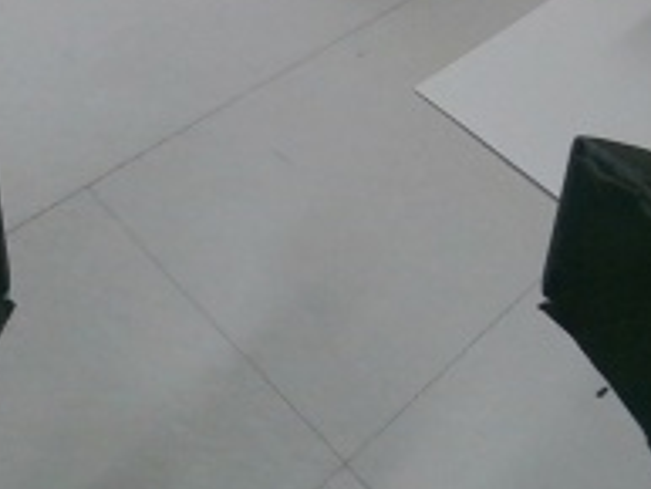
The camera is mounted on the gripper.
- camera-to-pixel (591,163) distance: 9.9 cm
- deeper object, pixel (52,136) vs pixel (153,349): Pixel (52,136)
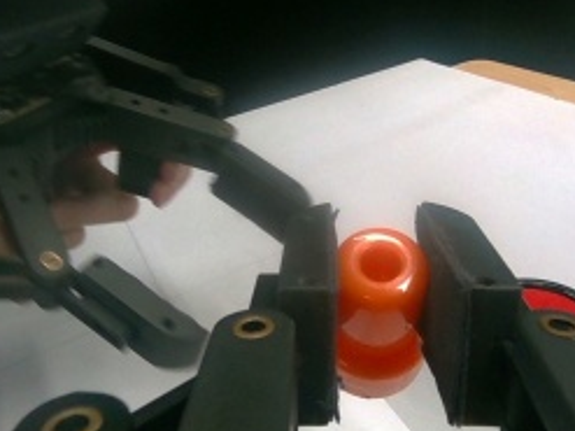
- camera-to-pixel (110,108) distance: 18.5 cm
- deeper object, pixel (180,341) vs pixel (219,5): Pixel (219,5)
